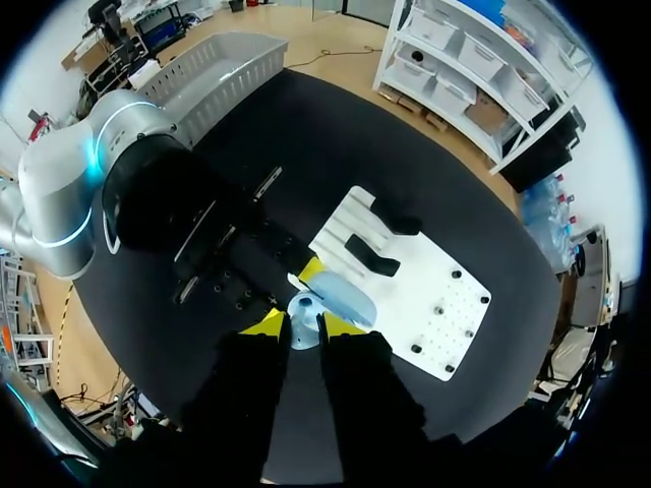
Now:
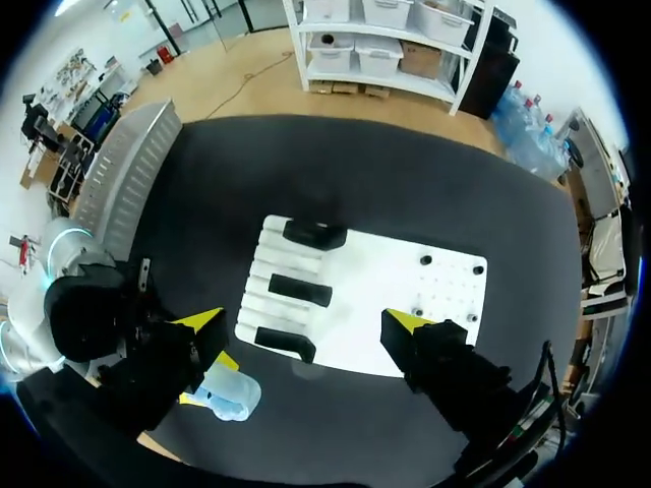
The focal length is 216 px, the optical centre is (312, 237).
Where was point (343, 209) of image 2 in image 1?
[412, 208]
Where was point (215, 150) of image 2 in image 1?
[315, 107]
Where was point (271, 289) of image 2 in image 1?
[346, 245]
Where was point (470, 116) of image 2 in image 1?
[506, 182]
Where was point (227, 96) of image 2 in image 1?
[298, 60]
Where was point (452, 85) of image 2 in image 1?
[503, 149]
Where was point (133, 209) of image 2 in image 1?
[208, 119]
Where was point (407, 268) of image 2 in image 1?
[442, 275]
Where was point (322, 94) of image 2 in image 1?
[387, 100]
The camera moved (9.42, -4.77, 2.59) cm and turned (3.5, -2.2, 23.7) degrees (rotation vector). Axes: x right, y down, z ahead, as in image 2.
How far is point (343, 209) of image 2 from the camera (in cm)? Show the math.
In image 1: (412, 208)
Lens distortion: too large to triangulate
Estimated depth ≈ 26.1 cm
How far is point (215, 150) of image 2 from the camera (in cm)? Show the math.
In image 1: (315, 107)
Lens distortion: too large to triangulate
Estimated depth ≈ 31.7 cm
